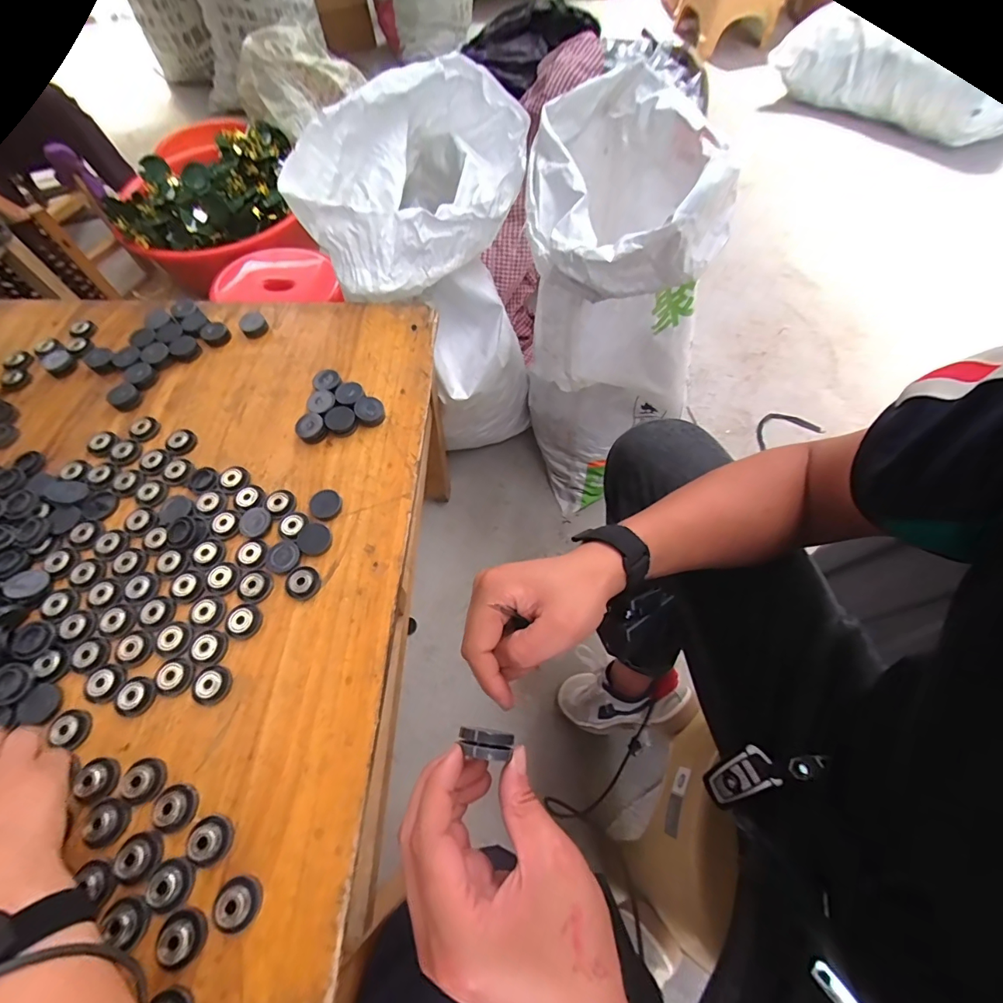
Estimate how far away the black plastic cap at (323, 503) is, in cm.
47.6
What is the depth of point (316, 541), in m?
0.457
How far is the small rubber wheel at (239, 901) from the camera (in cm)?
33.0
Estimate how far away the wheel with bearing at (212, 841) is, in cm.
34.7
